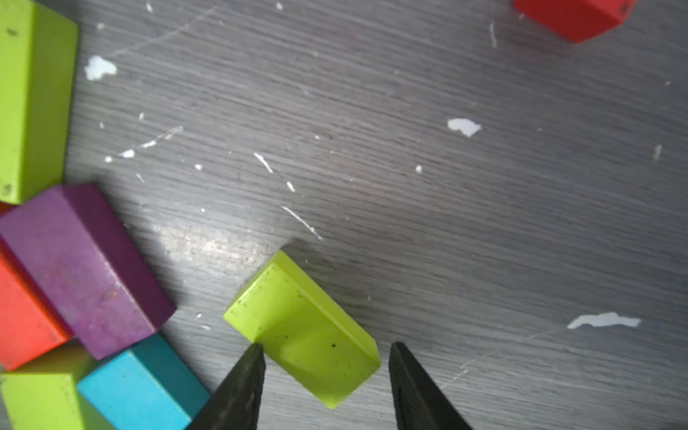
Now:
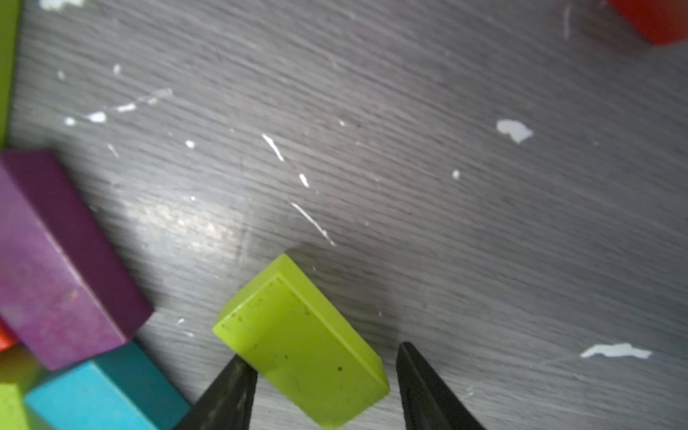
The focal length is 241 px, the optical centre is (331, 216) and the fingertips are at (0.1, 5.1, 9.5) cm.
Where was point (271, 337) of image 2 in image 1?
[272, 320]
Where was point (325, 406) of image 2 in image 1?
[324, 381]
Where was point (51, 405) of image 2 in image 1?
[98, 391]
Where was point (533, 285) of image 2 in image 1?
[507, 261]
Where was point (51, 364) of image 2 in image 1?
[98, 354]
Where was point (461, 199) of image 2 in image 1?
[427, 189]
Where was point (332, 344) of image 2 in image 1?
[324, 323]
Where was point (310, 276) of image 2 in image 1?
[304, 267]
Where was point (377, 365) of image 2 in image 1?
[367, 343]
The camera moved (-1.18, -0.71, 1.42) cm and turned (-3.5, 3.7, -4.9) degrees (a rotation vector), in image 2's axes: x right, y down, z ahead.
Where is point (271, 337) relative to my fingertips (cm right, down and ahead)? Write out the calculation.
Same point in image 1: (272, 320)
Lens distortion: small
Corrected for the turn = (272, 320) rotated by (3.5, -3.7, 4.9) degrees = (249, 299)
Shift in y = 299 - 337 = -38 px
Pixels from centre = 299 - 216 = 83 px
Depth = (focal length × move down - pixels from centre × move ahead) / shift = (241 × (-0.71) - 83 × 1.42) / (-38) = (-171.11 - 117.86) / (-38) = -288.97 / (-38) = 7.6 cm
Right of the camera ≈ -1.9 cm
Down from the camera ≈ 3.6 cm
Offset = (right, down, depth) - fingertips = (-1.9, 3.6, 7.6) - (0.1, 5.1, 9.5) = (-2.0, -1.5, -1.9) cm
Between the fingers? no
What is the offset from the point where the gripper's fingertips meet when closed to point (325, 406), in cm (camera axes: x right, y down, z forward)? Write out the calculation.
Same point in image 1: (324, 381)
Lens distortion: small
Corrected for the turn = (324, 381) rotated by (3.5, -3.7, 4.9) degrees = (296, 359)
Shift in y = 359 - 406 = -47 px
Pixels from centre = 359 - 216 = 143 px
Depth = (focal length × move down - pixels from centre × move ahead) / shift = (241 × (-0.71) - 143 × 1.42) / (-47) = (-171.11 - 203.06) / (-47) = -374.17 / (-47) = 8.0 cm
Right of the camera ≈ -0.2 cm
Down from the camera ≈ 5.8 cm
Offset = (right, down, depth) - fingertips = (-0.2, 5.8, 8.0) - (0.1, 5.1, 9.5) = (-0.3, 0.7, -1.5) cm
Between the fingers? yes
